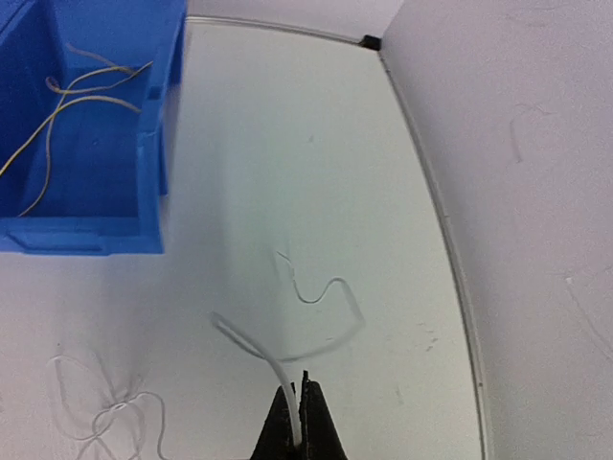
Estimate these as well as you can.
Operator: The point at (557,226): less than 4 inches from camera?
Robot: no
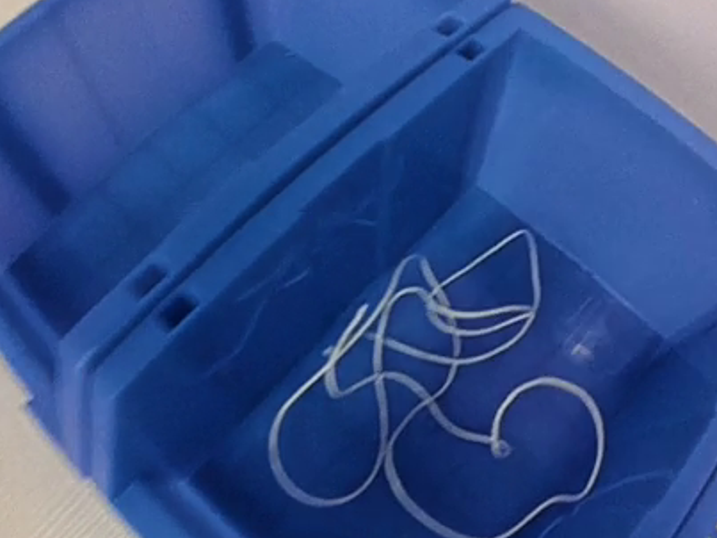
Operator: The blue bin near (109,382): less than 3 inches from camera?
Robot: no
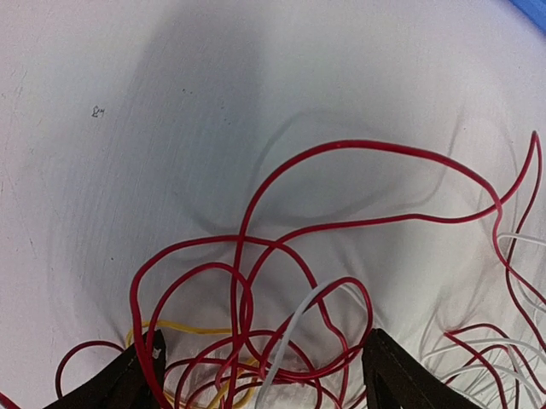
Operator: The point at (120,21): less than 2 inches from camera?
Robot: no
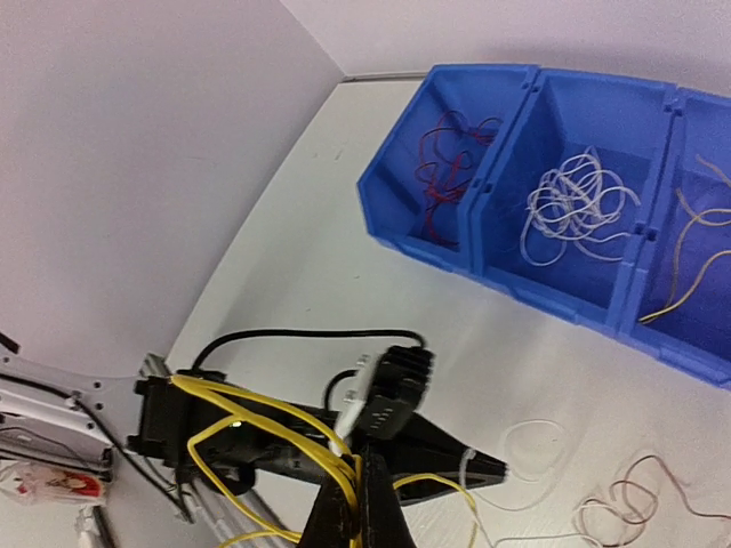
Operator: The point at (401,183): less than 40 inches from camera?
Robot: yes
